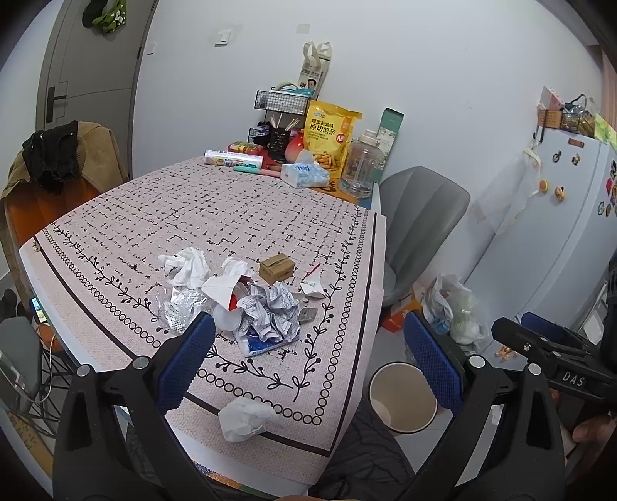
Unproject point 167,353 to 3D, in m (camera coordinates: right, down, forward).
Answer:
(-0.053, 0.040, 0.071)

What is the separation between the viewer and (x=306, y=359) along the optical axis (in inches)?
10.19

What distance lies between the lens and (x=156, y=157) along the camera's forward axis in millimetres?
1413

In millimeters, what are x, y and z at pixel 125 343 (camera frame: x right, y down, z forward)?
(-211, 112, 197)

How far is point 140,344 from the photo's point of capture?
0.672ft

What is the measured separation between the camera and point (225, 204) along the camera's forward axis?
0.517m

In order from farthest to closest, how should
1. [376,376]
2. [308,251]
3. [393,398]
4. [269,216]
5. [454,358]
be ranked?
[393,398] > [376,376] > [269,216] > [308,251] > [454,358]

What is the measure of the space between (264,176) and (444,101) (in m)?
0.906

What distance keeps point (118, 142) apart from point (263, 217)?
70.11 inches

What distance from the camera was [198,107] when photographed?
1.161m

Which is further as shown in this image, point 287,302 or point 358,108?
point 358,108

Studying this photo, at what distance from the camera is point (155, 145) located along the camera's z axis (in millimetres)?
1367

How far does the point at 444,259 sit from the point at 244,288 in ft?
4.151

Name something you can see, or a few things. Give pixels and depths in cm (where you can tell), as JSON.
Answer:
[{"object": "white tube", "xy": [233, 158], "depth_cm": 71.4}, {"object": "clear jug", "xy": [362, 165]}, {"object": "tall green box", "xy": [390, 133], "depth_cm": 92.1}, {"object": "white fridge", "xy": [558, 231]}, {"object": "table", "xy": [239, 215], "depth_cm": 49.2}, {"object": "wire rack", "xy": [281, 102]}]

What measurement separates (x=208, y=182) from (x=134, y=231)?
0.286 m

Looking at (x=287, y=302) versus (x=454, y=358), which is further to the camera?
(x=287, y=302)

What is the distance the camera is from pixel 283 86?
943 mm

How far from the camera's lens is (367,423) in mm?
309
